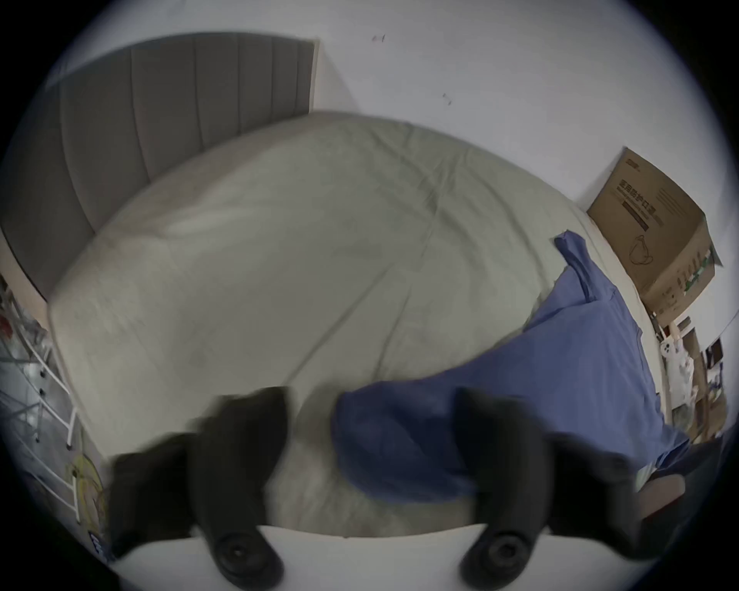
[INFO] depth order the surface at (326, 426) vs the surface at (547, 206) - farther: surface at (547, 206)
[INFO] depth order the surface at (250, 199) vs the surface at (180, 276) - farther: surface at (250, 199)
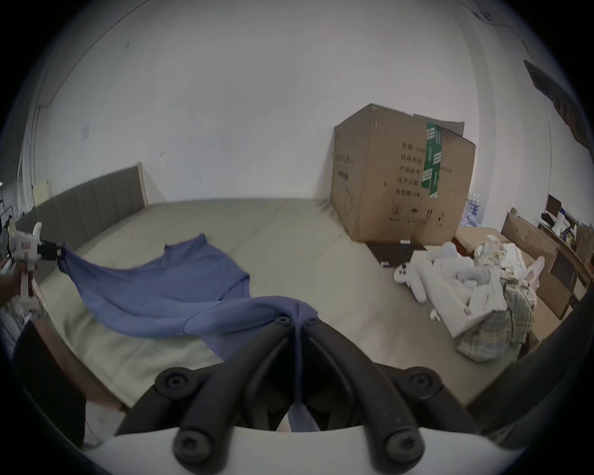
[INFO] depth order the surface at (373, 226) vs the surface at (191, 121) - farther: surface at (191, 121)
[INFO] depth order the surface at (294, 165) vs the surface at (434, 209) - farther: surface at (294, 165)
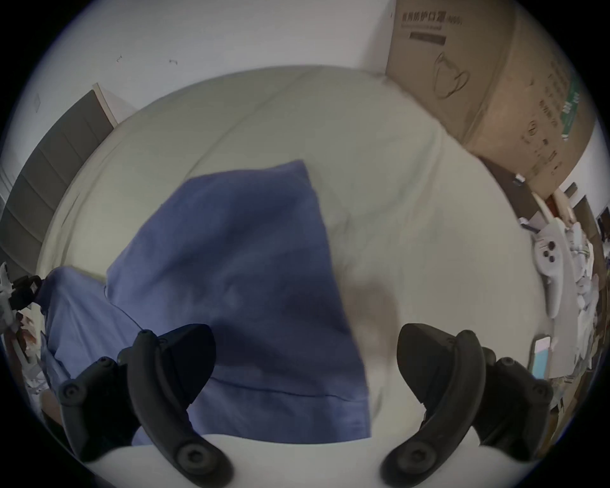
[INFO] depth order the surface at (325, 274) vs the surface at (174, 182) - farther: surface at (174, 182)
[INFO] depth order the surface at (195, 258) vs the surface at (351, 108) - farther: surface at (351, 108)
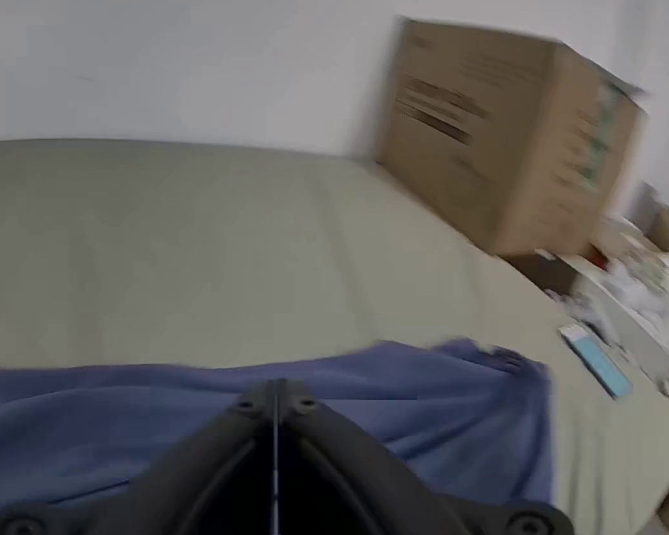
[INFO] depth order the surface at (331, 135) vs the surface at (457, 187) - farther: surface at (331, 135)
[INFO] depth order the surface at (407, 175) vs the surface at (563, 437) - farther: surface at (407, 175)
